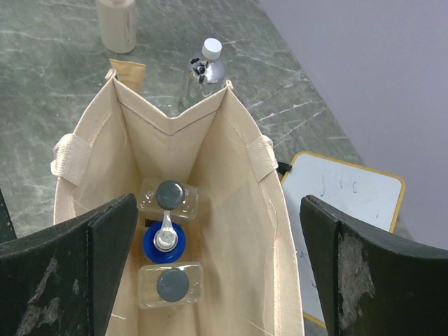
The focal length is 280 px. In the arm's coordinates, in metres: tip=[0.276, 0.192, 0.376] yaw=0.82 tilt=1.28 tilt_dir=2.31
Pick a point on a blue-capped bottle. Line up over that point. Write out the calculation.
Blue-capped bottle: pixel (164, 241)
Going straight down, the gripper lands at: (179, 242)
Gap right in the image ≈ -0.020 m
Gap up in the image ≈ -0.002 m
Image right, in the arm's axes = (cos(yaw), sin(yaw)) = (cos(0.82), sin(0.82)) = (0.682, 0.731)
Image up, in the arm's axes = (-sin(yaw), cos(yaw)) = (-0.731, 0.682)
Move = gap right * image right + gap up * image up = -0.020 * (0.682, 0.731) + (-0.002) * (-0.731, 0.682) = (-0.012, -0.016) m
Goal = tip + move = (0.276, 0.192) + (-0.012, -0.016) = (0.264, 0.176) m
Length of the move = sqrt((-0.012)^2 + (-0.016)^2) = 0.02000 m
Already lined up (within 0.02 m)? 0.02000 >= 0.02, so no
